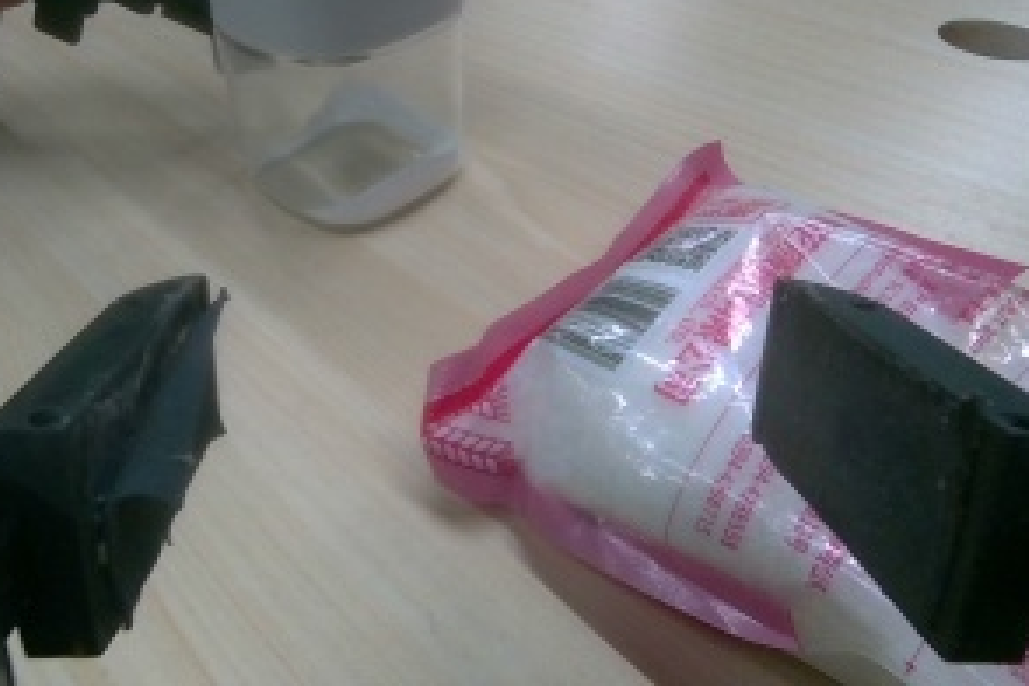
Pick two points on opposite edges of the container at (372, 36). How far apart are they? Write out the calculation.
Actual size ≈ 8.0 cm
Opposite edges: (215, 36), (460, 36)
Size in the image = 460 − 215 = 245 px
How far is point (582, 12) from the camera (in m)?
0.412
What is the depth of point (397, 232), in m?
0.269
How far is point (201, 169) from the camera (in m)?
0.305
